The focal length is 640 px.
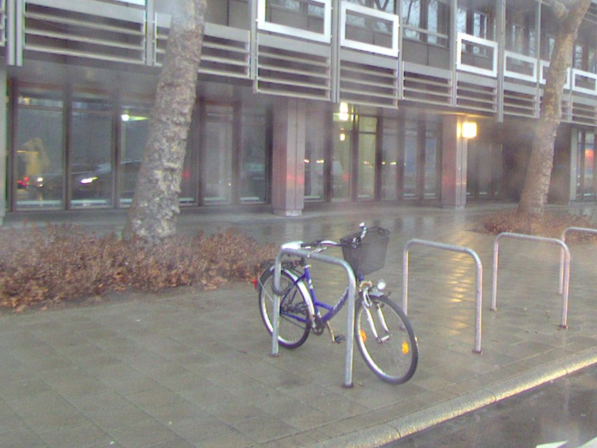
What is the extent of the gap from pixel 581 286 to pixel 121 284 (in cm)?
589

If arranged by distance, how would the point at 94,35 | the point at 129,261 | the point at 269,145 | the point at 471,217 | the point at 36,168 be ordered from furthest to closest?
the point at 36,168, the point at 269,145, the point at 471,217, the point at 94,35, the point at 129,261

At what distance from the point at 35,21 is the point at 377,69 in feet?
30.5

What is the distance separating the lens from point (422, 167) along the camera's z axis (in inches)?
974

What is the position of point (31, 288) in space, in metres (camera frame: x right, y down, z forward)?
(-2.71, 0.62, 6.75)

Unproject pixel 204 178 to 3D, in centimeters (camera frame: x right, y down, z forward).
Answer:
(-295, -140, 2048)

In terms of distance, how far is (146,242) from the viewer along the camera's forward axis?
8.55 meters

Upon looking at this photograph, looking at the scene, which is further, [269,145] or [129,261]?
[269,145]

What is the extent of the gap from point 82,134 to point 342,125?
1130 centimetres

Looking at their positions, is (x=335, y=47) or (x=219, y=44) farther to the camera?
(x=335, y=47)

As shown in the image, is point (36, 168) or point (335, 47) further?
point (36, 168)

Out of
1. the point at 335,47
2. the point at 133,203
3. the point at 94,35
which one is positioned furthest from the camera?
the point at 335,47

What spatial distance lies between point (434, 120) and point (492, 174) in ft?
14.6

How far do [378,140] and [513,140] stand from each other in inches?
335

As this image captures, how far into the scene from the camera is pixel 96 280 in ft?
22.8

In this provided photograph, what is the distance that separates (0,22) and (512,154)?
2268cm

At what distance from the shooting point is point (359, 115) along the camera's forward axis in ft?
72.7

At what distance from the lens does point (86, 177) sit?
2760 centimetres

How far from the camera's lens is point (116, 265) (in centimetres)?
758

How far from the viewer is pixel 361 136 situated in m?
23.7

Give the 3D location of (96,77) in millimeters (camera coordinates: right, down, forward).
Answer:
(-4671, -3284, 14954)

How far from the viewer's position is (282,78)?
14804 mm

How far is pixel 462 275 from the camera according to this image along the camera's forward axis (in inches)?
351
